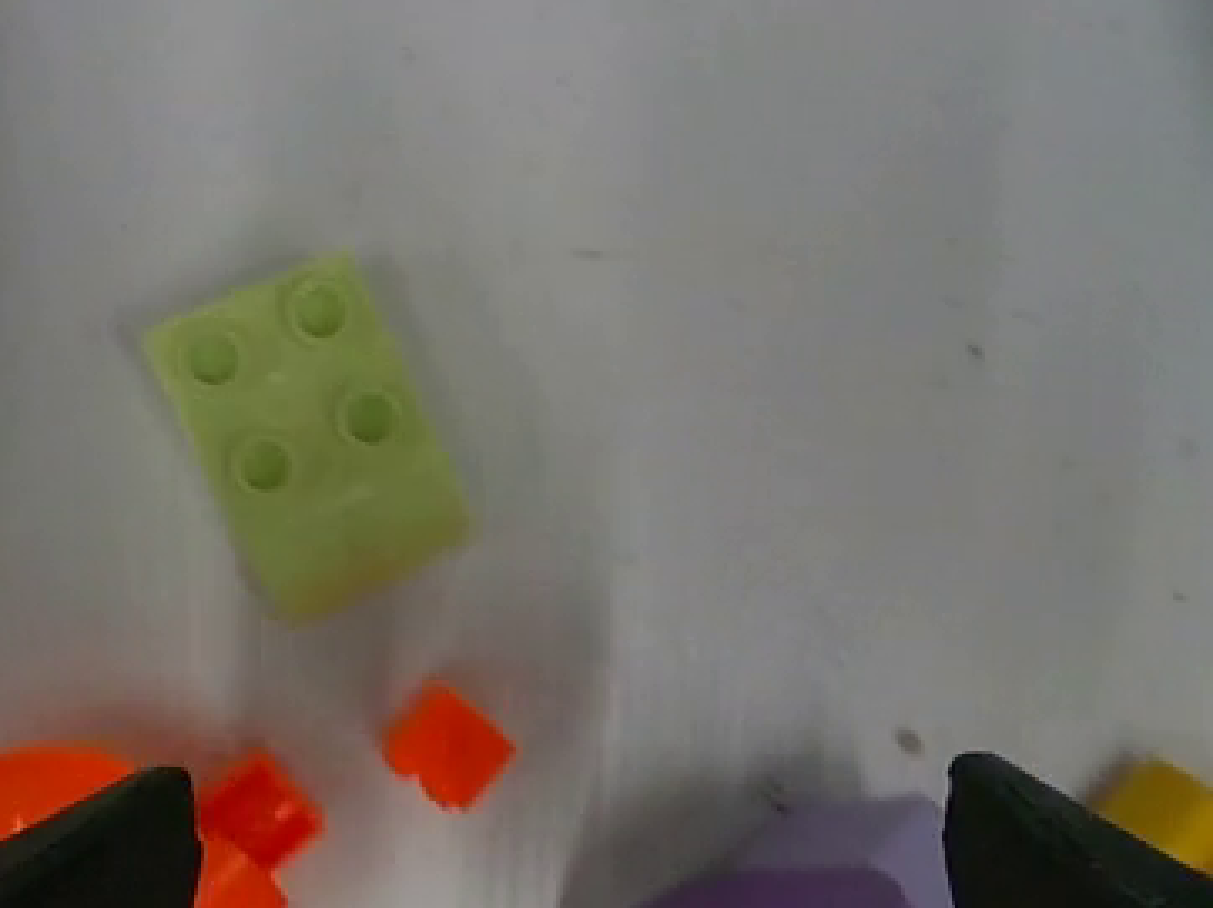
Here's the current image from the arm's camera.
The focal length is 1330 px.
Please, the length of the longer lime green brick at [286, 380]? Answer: 4.7 cm
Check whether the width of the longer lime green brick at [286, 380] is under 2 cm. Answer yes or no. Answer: No
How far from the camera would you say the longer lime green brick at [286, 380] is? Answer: 18.6 cm
